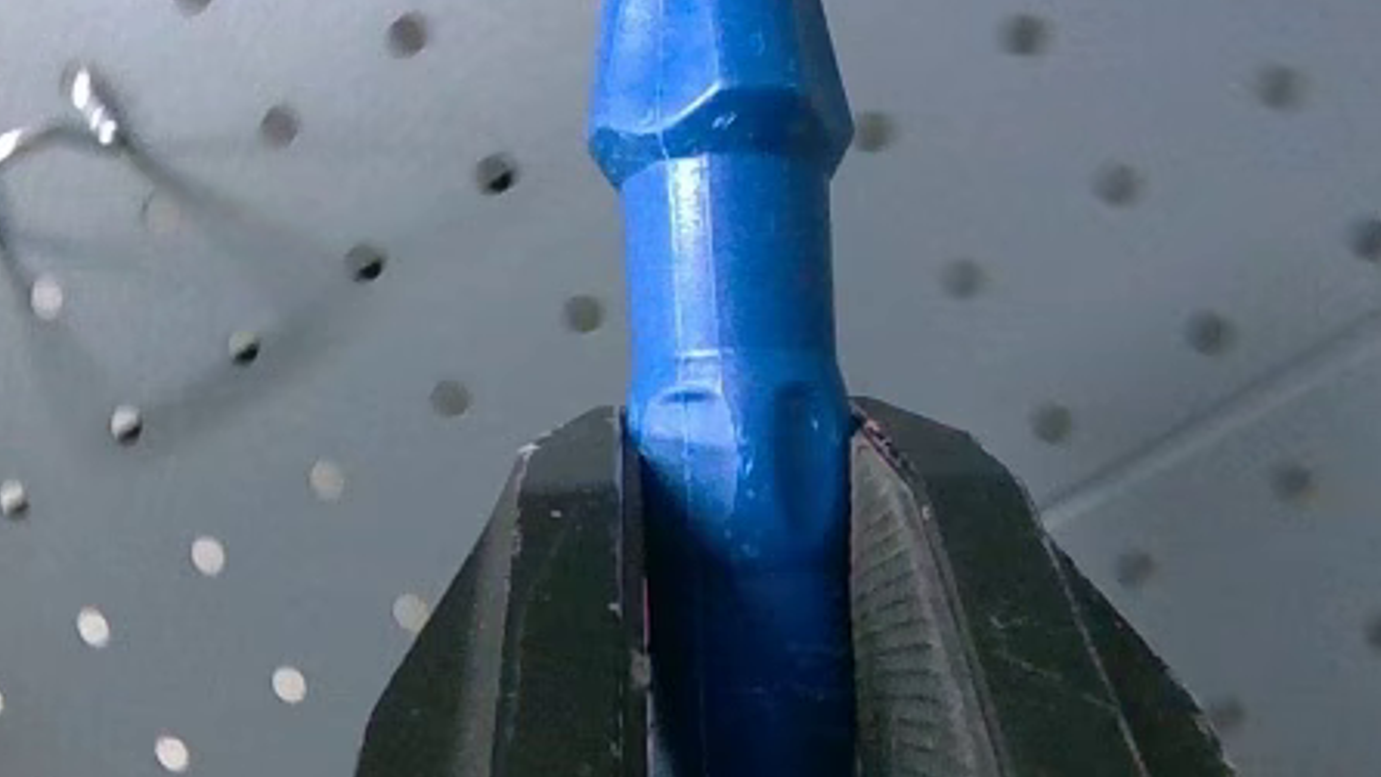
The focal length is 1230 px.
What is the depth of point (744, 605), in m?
0.088
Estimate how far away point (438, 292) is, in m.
0.216
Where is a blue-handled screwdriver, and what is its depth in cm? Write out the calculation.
Location: (716, 335)
Endpoints: (629, 436), (849, 429)
Apparent size = sqrt((849 - 629)**2 + (436 - 429)**2) = 220 px
True size ~ 1.7 cm
Distance from the camera = focal length * true size / apparent size = 1230 * 1.7 / 220 = 9.5 cm
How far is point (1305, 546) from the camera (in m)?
0.204
